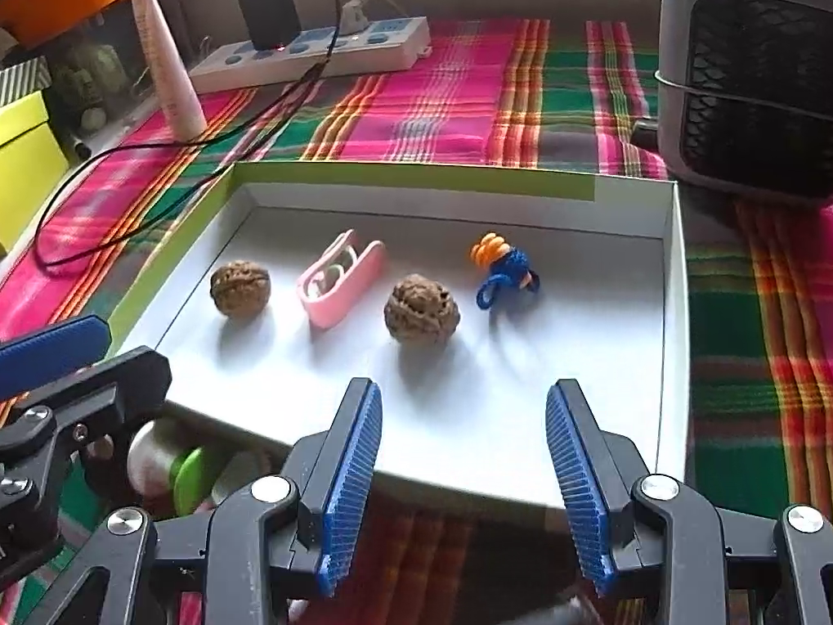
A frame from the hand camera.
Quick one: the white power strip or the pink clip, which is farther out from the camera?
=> white power strip
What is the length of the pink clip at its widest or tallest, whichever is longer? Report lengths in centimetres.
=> 4.6
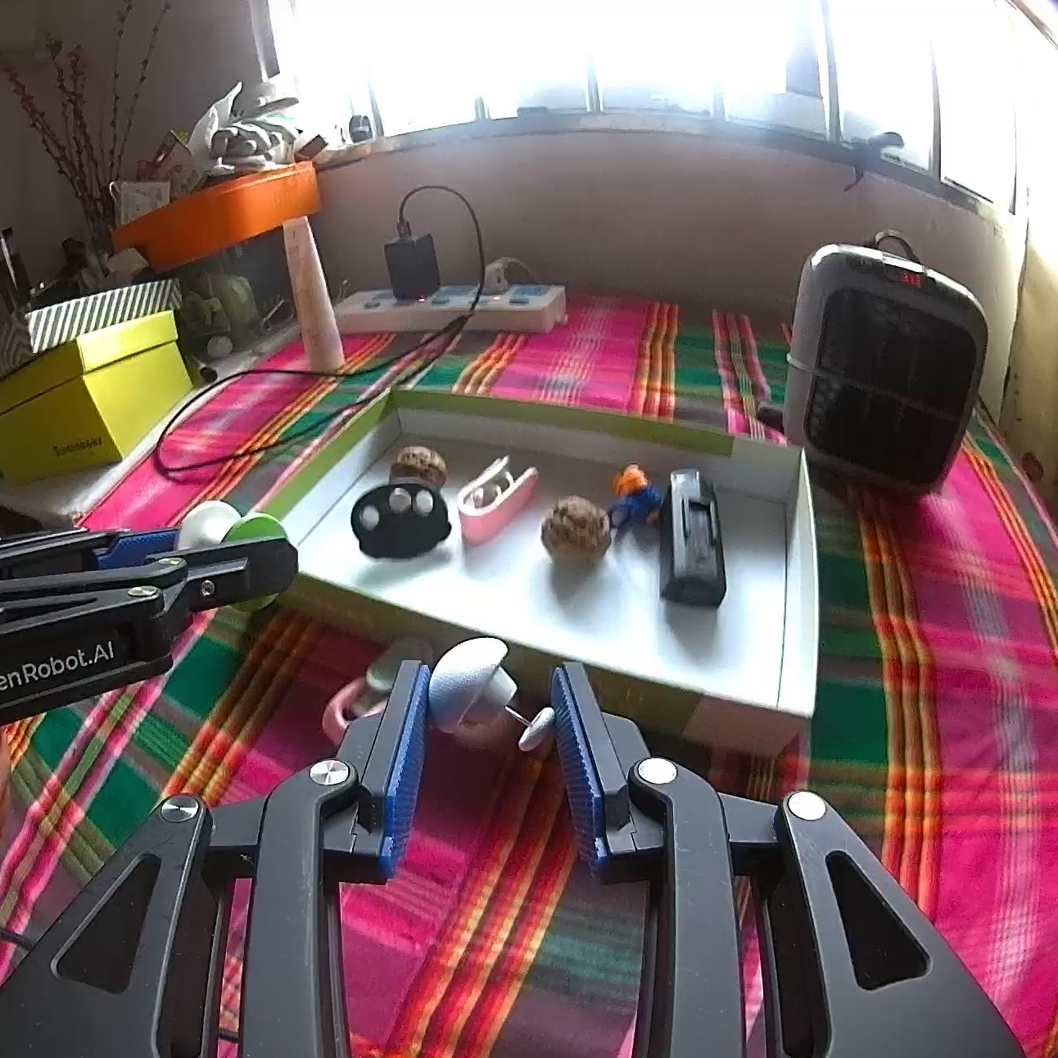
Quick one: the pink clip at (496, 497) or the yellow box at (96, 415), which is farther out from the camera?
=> yellow box
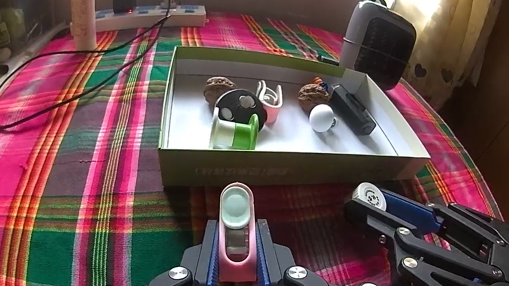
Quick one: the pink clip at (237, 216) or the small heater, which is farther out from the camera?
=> small heater
